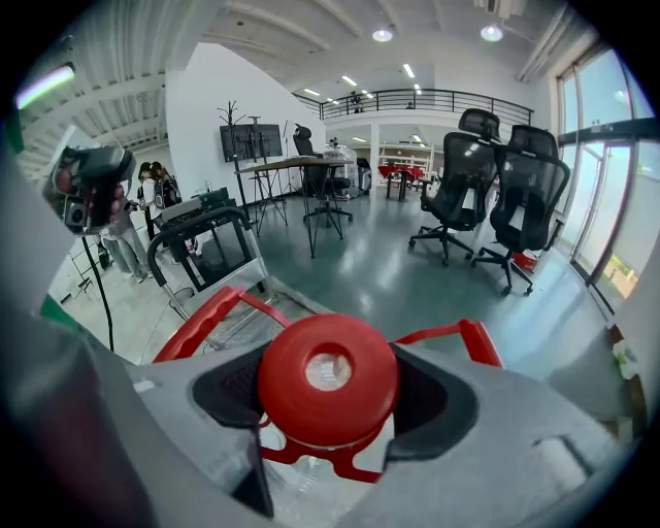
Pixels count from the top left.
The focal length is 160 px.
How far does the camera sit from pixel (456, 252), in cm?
132.2 centimeters

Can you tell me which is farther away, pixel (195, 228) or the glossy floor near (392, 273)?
the glossy floor near (392, 273)

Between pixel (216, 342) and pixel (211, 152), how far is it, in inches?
121.9 inches

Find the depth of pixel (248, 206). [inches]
114.9 inches

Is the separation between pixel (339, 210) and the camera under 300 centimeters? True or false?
true

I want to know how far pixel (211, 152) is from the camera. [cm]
192.9 centimeters

